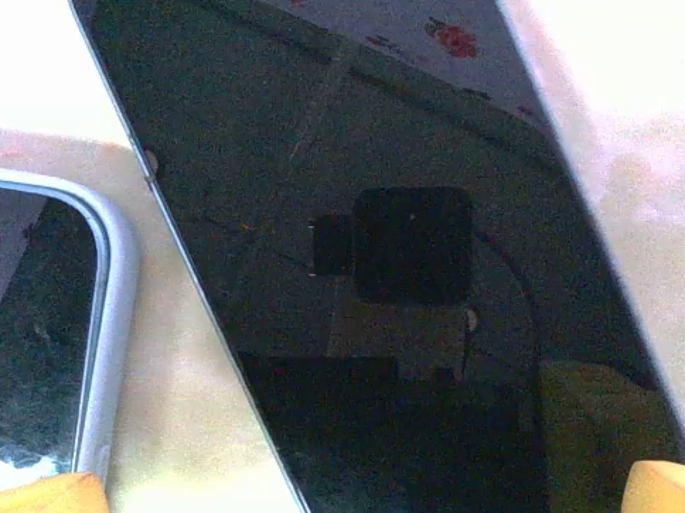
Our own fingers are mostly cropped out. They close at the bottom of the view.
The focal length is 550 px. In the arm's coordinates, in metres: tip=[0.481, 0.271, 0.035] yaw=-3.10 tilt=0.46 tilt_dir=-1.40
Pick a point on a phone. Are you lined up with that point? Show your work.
Phone: at (330, 106)
Where the gripper would land: (368, 474)
Gap right in the picture ≈ -0.004 m
Gap up in the picture ≈ 0.068 m
Picture right, in the arm's axes = (cos(yaw), sin(yaw)) = (cos(-3.10), sin(-3.10)) = (-0.999, -0.042)
Picture up, in the arm's axes = (-sin(yaw), cos(yaw)) = (0.042, -0.999)
Move = gap right × picture right + gap up × picture up = -0.004 × (-0.999, -0.042) + 0.068 × (0.042, -0.999) = (0.007, -0.068) m
Target = tip + move = (0.481, 0.271) + (0.007, -0.068) = (0.488, 0.203) m
Length of the move = √(0.007² + (-0.068)²) = 0.068 m
Lined up (within 0.02 m)? 0.068 ≥ 0.02, so no
